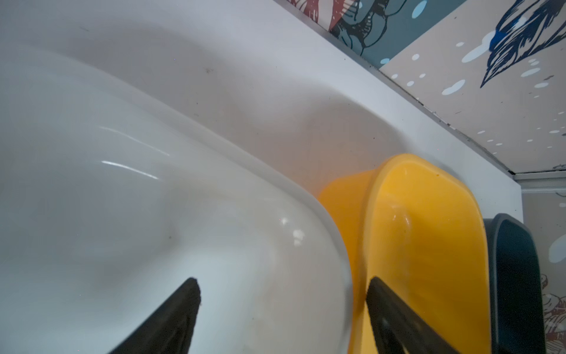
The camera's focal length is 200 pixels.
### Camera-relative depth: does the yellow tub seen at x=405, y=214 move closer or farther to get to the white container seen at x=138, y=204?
closer

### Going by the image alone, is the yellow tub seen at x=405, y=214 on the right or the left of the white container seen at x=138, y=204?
right

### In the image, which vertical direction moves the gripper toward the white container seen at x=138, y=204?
up

